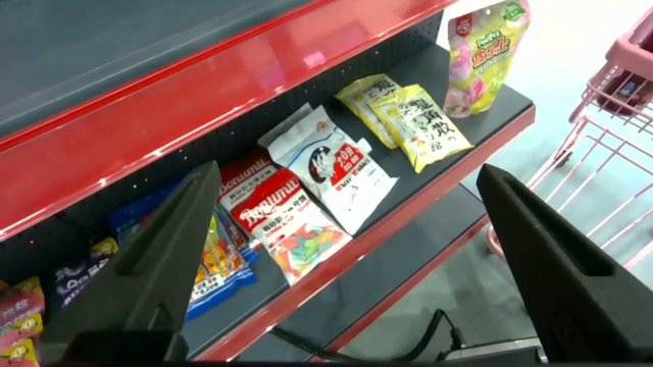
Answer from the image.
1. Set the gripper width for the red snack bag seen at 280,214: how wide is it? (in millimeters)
105
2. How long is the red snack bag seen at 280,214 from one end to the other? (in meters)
0.165
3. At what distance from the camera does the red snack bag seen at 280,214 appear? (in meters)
0.552
